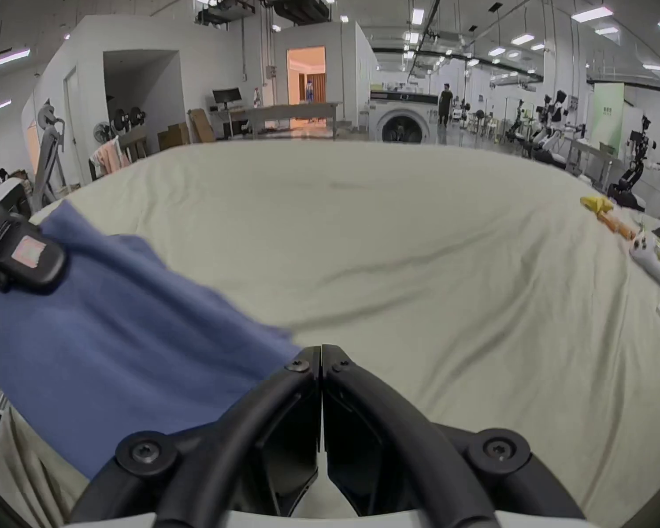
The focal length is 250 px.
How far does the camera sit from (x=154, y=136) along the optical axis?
4602 millimetres

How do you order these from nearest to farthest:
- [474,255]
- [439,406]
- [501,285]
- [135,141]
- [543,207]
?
[439,406]
[501,285]
[474,255]
[543,207]
[135,141]

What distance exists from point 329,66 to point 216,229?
23.314 ft

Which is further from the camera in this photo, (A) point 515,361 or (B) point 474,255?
(B) point 474,255

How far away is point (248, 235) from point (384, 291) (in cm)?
19.3

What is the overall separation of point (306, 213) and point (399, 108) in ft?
6.216

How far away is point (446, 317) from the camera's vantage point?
0.210 m

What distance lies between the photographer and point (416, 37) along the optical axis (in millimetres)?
5331

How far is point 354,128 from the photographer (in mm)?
5860

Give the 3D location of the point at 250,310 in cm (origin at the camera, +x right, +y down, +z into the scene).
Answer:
(-7.2, 4.4, 22.1)

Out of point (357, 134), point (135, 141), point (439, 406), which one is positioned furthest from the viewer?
point (357, 134)

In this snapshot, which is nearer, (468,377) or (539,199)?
(468,377)

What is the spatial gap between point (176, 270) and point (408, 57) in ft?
29.313

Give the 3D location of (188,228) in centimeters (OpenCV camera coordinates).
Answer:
(-21.5, -5.1, 33.8)

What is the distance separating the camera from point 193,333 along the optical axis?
0.482ft

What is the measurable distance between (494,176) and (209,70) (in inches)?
261.11

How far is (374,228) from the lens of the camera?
33.1cm

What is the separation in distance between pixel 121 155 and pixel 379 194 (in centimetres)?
224.1

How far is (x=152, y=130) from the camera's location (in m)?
4.504

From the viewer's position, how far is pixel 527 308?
0.674 feet

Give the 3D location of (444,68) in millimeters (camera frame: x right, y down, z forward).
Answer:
(3578, -5856, 5553)

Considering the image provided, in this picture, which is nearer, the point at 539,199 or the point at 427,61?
the point at 539,199

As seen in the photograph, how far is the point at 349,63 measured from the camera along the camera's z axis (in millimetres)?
5104
